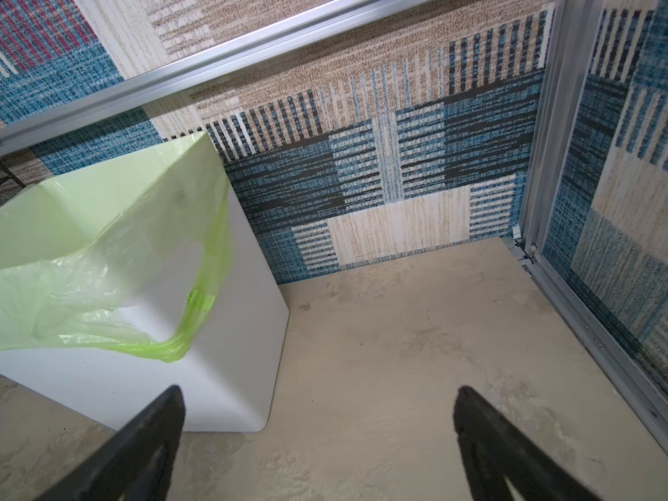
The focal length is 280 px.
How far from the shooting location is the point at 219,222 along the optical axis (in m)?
0.318

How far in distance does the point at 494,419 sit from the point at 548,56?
462 mm

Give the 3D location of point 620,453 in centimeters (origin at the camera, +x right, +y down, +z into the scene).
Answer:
(27.9, 18.5, 29.1)

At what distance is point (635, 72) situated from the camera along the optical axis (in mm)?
299

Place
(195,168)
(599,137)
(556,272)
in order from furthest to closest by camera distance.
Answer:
(556,272), (599,137), (195,168)

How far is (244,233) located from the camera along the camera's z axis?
1.242ft

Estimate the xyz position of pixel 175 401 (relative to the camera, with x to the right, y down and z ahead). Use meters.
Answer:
(-0.050, 0.044, 0.087)

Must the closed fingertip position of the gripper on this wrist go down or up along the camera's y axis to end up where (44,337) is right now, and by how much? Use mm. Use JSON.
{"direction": "down", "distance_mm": 22}

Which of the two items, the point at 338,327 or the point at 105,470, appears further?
the point at 338,327

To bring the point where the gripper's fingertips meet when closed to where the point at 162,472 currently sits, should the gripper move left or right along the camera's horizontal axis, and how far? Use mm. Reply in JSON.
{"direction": "left", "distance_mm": 45}

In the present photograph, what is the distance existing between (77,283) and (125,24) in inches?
13.04

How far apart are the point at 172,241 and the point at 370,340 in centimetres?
31.4

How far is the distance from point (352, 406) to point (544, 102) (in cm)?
46.5

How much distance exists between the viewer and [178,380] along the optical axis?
0.926ft

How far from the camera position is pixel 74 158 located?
43.6cm

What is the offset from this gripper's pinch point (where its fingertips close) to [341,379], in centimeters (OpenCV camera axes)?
(1.5, 12.3, 31.3)

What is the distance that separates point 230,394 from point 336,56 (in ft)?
1.354

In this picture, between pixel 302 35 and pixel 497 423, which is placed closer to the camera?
pixel 497 423

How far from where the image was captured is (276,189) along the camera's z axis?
19.06 inches

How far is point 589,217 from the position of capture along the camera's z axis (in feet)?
1.327

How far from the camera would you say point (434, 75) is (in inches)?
15.23

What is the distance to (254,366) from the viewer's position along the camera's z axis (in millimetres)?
370

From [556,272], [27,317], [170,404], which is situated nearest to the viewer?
[170,404]

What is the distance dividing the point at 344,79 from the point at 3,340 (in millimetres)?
457

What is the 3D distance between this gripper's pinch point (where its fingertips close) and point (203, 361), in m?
0.224

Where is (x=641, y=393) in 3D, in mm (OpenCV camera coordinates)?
(359, 157, 351)

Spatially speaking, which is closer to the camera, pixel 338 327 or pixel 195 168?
pixel 195 168
